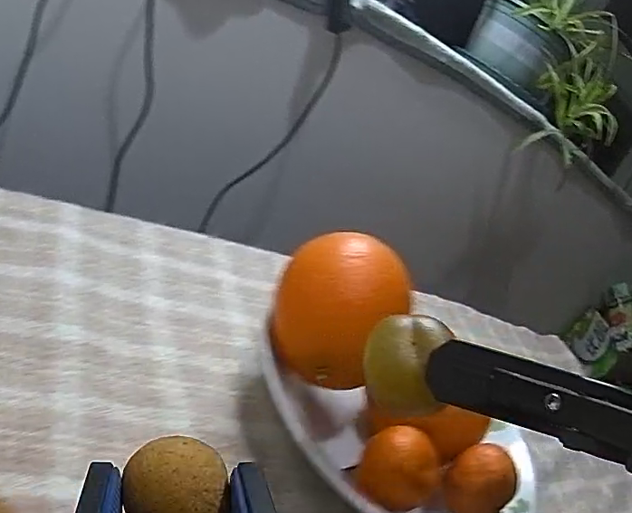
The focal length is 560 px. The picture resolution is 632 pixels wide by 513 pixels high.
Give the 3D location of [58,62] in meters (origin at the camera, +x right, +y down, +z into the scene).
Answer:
(-0.209, -0.174, 0.421)

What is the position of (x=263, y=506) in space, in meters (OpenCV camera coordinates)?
(-0.009, 0.047, 0.098)

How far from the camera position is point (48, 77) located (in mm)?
425

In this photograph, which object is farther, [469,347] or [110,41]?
[110,41]

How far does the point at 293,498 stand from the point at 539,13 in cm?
65.4

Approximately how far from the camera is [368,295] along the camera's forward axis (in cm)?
23.4

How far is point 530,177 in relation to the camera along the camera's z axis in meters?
0.710

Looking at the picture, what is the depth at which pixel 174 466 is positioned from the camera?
0.360 ft

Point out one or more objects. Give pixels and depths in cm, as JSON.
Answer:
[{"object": "potted spider plant", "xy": [549, 15], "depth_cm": 62.7}]

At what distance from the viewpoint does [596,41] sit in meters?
0.569

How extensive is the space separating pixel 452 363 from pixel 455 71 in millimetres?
487

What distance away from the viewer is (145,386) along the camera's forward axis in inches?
8.99

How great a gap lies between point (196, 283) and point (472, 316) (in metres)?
0.301

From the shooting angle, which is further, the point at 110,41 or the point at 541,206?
the point at 541,206

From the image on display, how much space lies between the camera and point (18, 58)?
0.403 m

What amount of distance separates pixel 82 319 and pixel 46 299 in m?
0.020

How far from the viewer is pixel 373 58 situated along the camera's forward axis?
532 mm

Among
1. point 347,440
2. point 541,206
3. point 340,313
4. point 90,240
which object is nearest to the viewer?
point 340,313
